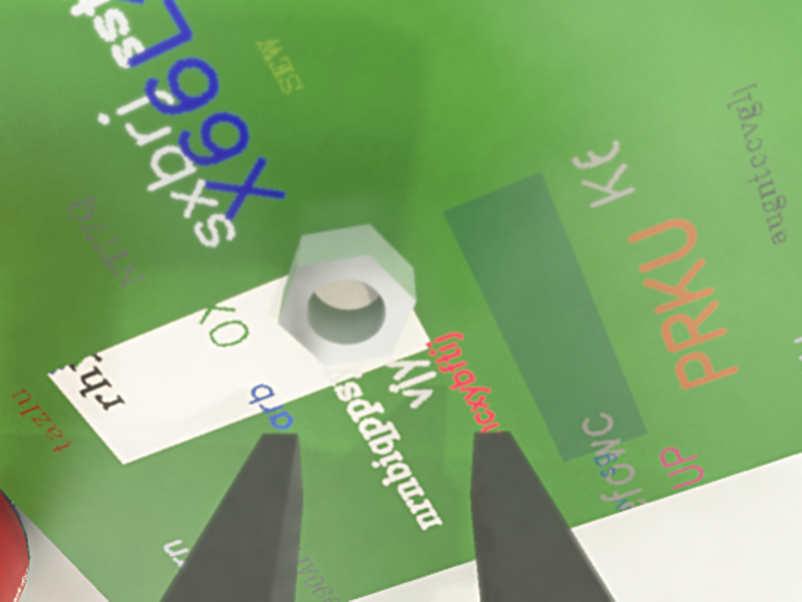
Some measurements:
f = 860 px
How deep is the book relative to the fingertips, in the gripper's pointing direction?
0.020 metres
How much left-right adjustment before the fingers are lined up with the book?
right 0.009 metres
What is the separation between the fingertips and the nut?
0.020 metres
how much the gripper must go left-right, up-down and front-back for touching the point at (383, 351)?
left 0.000 metres, up 0.009 metres and forward 0.012 metres
